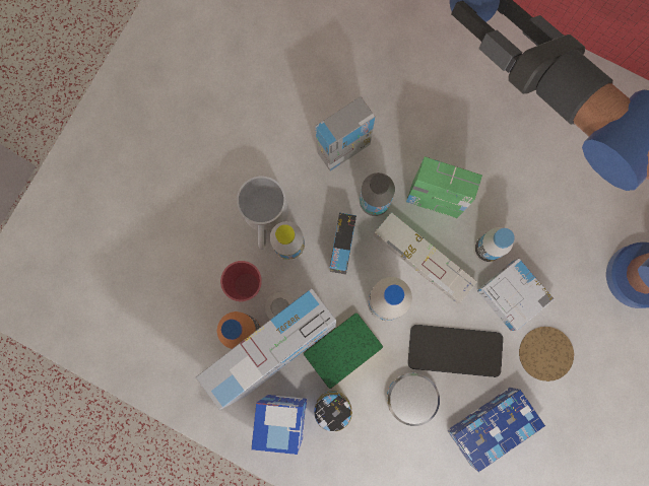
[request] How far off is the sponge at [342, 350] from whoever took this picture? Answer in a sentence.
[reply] I'd estimate 1.24 meters.
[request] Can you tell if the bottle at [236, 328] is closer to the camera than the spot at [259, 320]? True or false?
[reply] true
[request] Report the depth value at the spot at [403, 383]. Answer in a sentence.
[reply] The spot at [403, 383] sits about 1.23 meters away.
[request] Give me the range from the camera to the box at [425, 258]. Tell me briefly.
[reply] Around 1.26 meters.
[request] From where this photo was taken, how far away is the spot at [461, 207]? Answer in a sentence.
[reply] The depth is 1.21 meters.
